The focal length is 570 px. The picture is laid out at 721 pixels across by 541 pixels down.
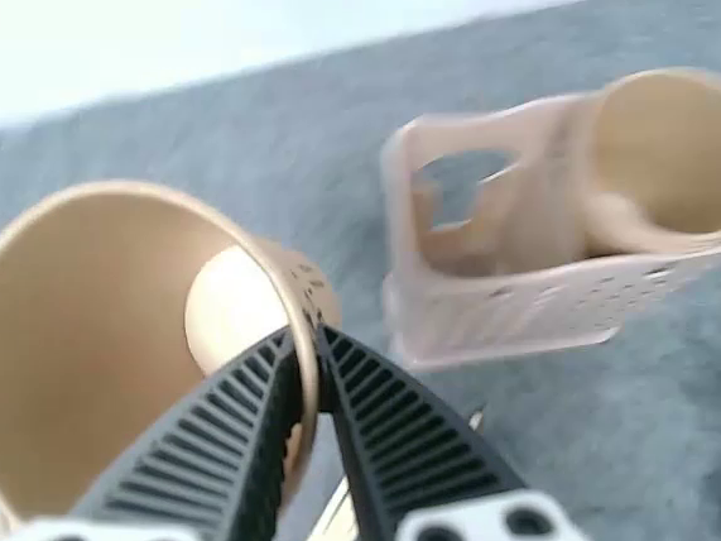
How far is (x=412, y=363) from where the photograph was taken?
0.345 meters

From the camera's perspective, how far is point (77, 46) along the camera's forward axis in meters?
0.419

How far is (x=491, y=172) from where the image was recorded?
1.286 feet

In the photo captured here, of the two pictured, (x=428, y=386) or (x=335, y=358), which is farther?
(x=428, y=386)

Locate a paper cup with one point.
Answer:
(99, 335)

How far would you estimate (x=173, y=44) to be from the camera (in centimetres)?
43.1

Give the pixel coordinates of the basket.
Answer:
[501,310]

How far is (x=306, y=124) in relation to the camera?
1.355ft

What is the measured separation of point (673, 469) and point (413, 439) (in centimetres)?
28.5

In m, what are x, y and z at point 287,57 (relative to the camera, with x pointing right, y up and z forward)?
(-0.056, 0.162, 0.438)

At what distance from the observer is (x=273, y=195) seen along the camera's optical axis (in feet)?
1.297

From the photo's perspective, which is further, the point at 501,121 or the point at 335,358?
the point at 501,121

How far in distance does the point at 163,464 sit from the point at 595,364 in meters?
0.300

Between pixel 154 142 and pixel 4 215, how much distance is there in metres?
0.117

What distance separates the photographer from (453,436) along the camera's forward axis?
0.097 metres

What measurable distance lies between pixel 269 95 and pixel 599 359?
29.0cm

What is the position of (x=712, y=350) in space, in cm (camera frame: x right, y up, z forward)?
(20.6, -4.7, 33.4)

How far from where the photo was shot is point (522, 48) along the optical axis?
42.1 centimetres

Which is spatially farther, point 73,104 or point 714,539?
point 73,104
